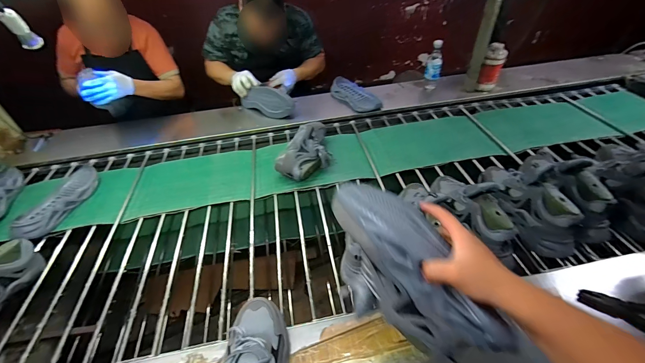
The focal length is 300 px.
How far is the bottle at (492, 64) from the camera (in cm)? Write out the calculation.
Opposite edges: (500, 42), (482, 91)
Physical size ≈ 23.0 cm
Size in the image = √((500 − 482)² + (91 − 42)²) = 52 px
Depth = focal length × physical size ÷ size in the image = 300 × 23.0 ÷ 52 = 132.7 cm
